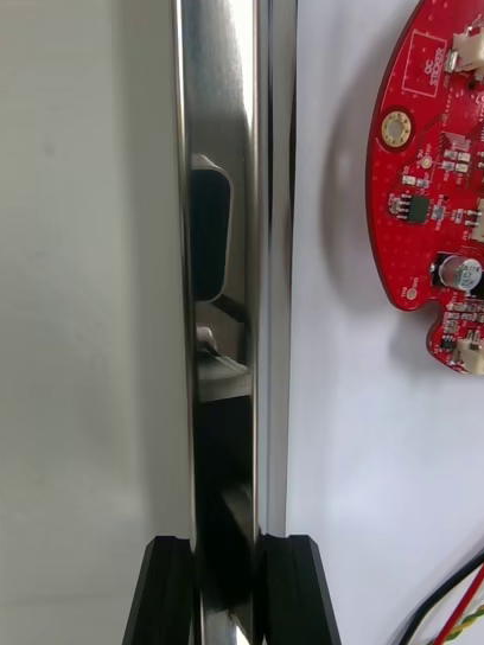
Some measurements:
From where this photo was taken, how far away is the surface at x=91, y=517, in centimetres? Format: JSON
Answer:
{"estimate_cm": 11.6}
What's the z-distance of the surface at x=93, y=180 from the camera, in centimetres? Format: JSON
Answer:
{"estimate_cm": 9.7}
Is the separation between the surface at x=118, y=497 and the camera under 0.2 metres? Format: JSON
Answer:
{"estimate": true}
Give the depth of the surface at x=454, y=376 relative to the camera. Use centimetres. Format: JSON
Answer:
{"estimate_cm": 12.9}
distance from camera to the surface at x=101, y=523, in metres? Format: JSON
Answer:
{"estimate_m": 0.116}
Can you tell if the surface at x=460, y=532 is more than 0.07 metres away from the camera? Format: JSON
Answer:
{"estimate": true}
